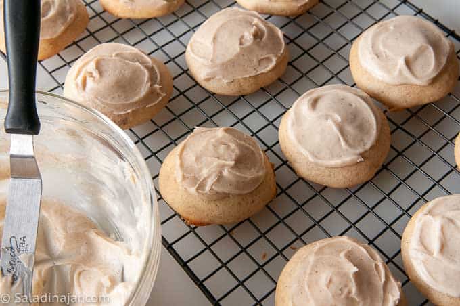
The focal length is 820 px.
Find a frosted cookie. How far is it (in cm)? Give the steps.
Pixel: (217, 177)
Endpoints: (159, 180), (274, 175)
Apparent span = sqrt((274 - 159)^2 + (180 - 175)^2) = 115 px
Real span ≈ 6.4 cm
Depth = focal length * real span / apparent span = 820 * 6.4 / 115 = 45.6 cm
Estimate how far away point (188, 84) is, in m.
0.526
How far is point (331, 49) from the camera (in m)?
0.537
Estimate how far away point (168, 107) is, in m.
0.515
